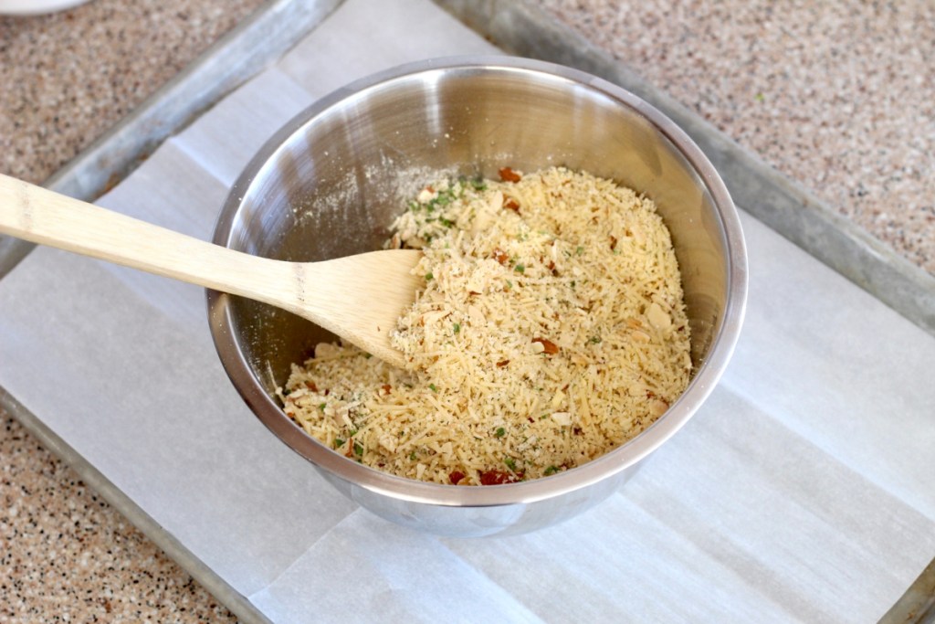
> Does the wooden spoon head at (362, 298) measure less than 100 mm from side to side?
Yes
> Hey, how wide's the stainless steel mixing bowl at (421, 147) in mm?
250
